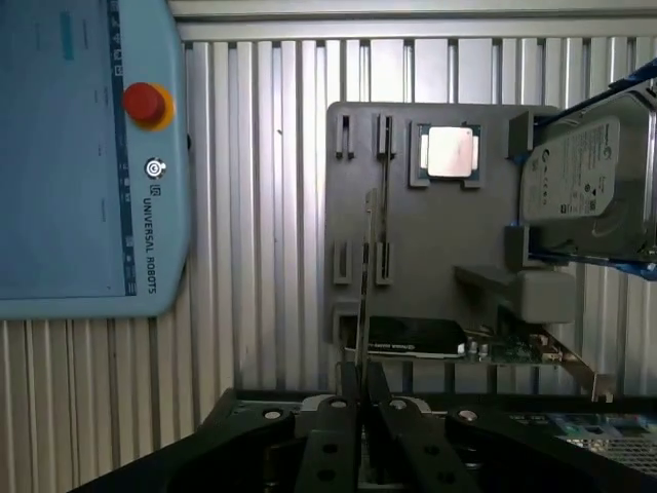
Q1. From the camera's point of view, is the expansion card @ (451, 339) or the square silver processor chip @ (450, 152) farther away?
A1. the square silver processor chip

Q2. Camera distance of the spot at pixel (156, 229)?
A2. approx. 33.3 cm

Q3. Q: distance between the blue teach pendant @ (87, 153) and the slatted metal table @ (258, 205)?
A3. approx. 14.7 cm

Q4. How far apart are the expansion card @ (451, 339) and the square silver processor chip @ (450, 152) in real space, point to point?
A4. approx. 15.7 cm

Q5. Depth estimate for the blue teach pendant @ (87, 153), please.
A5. approx. 33.4 cm

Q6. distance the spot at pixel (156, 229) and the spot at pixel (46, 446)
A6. approx. 24.6 cm

